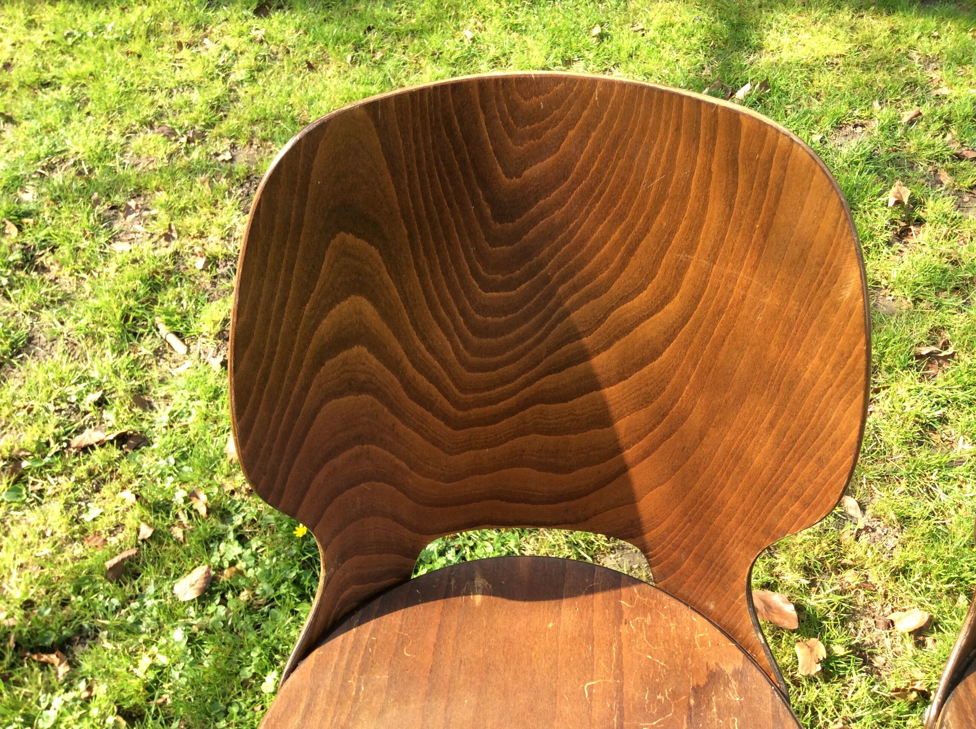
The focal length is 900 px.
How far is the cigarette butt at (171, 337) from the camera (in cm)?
145.5
